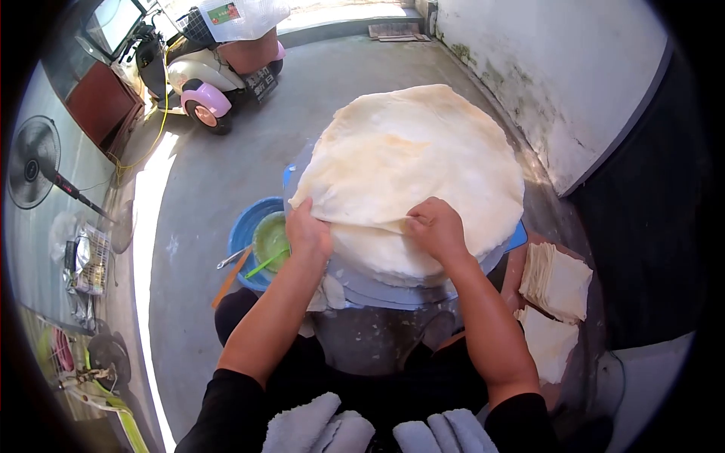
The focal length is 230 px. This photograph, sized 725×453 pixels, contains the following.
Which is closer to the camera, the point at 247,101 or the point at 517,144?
the point at 517,144

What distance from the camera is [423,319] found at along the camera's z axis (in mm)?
726

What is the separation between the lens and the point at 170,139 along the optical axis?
49.80 inches

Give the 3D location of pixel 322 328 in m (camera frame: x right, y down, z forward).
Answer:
(-0.131, 0.389, 0.713)

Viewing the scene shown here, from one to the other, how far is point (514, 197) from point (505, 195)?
0.073 feet

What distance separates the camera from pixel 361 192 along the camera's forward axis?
1.565ft

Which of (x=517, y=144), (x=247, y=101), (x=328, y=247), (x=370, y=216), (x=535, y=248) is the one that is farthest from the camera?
(x=247, y=101)

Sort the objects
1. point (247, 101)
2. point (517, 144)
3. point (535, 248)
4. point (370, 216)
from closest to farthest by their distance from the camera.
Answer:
point (370, 216) < point (535, 248) < point (517, 144) < point (247, 101)

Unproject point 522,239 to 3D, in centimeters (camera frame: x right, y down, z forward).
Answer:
(42.4, 6.6, 50.2)

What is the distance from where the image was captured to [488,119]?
51.1cm

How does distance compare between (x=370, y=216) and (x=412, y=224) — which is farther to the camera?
(x=370, y=216)

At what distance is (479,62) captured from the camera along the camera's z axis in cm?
123.6

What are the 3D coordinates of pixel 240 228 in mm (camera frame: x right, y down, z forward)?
(-459, 54, 803)

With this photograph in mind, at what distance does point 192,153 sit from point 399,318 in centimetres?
150.2

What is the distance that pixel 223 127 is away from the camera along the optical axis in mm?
1107

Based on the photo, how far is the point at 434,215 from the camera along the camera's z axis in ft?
1.206

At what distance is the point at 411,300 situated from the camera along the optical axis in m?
0.466

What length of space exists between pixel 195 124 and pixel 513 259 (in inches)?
75.25

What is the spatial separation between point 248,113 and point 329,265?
3.932 ft

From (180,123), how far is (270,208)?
121.5 centimetres

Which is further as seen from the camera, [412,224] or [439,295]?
[439,295]

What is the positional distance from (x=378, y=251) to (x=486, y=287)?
215 mm

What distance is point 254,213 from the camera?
838 millimetres
